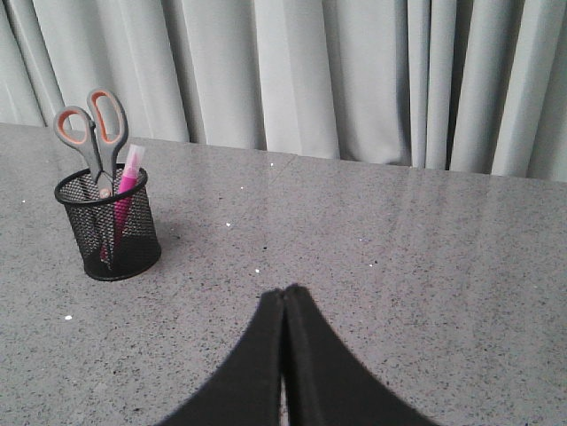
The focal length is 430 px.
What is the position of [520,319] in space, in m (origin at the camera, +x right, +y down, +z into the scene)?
(0.202, 0.100, 0.379)

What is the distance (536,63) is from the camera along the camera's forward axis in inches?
22.35

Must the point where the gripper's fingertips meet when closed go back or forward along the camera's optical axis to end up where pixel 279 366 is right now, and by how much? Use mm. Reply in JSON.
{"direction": "back", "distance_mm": 40}

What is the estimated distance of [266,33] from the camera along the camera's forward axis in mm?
651

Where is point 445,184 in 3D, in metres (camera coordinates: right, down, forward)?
(0.219, -0.027, 0.604)

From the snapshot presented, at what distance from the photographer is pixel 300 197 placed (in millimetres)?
595

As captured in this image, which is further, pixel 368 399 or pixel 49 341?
pixel 49 341

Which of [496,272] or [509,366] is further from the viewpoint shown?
[496,272]

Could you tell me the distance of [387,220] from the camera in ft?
1.742

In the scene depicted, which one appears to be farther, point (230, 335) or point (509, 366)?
point (230, 335)

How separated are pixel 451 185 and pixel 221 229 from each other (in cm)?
32.0

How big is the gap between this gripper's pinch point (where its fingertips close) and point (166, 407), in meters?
0.253

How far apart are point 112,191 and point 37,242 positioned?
0.446ft

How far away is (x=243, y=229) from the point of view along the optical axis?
0.530 m

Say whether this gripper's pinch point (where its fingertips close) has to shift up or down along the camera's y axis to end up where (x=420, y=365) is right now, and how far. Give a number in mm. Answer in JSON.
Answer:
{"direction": "down", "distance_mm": 95}

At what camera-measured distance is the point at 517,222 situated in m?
0.511

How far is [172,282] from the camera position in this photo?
0.447 meters

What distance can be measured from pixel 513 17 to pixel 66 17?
0.704 m

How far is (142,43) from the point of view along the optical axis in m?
0.725

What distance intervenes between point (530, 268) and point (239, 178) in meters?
0.395

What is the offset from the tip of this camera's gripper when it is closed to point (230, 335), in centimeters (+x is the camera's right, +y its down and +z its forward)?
(-5.0, 8.3, 26.4)

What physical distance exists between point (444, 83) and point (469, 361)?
1.301 ft

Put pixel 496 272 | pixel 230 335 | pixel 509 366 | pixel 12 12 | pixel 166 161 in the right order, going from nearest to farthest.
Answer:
pixel 509 366, pixel 230 335, pixel 496 272, pixel 166 161, pixel 12 12

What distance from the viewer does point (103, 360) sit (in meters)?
0.363

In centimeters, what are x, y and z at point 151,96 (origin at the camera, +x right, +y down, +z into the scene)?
(-24.2, -19.1, 77.5)

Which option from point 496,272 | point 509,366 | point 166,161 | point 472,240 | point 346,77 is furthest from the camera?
point 166,161

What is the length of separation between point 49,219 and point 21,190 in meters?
0.125
